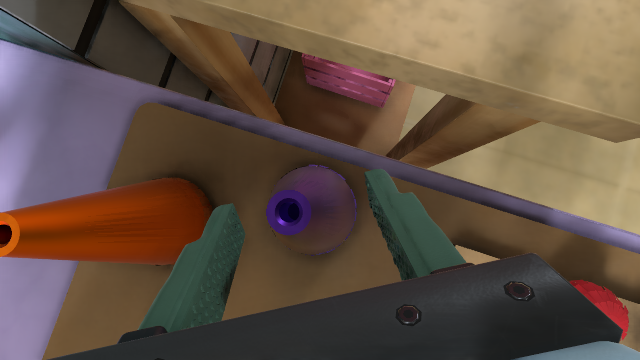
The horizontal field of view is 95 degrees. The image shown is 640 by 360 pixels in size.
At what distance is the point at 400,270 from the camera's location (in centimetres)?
10.1

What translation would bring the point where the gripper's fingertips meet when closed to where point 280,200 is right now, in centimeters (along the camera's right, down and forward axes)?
(-0.4, -0.5, -5.3)

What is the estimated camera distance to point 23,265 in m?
0.223

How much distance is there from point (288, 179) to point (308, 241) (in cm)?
3.0

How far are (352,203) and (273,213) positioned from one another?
9.3 cm

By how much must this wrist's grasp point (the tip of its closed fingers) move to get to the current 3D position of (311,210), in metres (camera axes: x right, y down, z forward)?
(0.006, -0.002, -0.054)

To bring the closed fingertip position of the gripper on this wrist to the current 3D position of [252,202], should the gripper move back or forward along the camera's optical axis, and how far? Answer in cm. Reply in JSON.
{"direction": "forward", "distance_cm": 5.8}

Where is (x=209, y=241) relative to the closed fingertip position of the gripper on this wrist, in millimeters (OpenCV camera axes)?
(-36, 13, -32)

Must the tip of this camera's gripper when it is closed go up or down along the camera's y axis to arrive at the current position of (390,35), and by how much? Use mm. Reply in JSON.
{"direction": "up", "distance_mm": 97}

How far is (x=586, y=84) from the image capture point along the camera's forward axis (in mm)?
166

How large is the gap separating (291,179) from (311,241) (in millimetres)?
28

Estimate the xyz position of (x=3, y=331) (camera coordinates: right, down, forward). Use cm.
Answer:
(-23.4, 11.2, 21.9)

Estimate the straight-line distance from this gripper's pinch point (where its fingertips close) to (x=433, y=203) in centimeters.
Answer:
10.1

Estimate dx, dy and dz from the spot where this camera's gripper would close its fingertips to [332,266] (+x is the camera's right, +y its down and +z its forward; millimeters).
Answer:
(17, 47, 51)

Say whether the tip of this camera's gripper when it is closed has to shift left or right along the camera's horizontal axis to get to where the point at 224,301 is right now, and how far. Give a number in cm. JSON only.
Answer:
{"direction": "left", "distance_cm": 2.8}

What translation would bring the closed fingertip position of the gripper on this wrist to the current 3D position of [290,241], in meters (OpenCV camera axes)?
(-0.003, 0.013, -0.032)

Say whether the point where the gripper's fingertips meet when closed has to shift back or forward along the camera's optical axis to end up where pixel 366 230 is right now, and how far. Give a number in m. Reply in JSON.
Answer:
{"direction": "forward", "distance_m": 0.053}

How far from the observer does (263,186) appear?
21.1cm

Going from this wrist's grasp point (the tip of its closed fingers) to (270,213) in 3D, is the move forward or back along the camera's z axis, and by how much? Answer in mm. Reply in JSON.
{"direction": "back", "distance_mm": 54}

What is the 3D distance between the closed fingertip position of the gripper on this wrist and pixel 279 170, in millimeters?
65
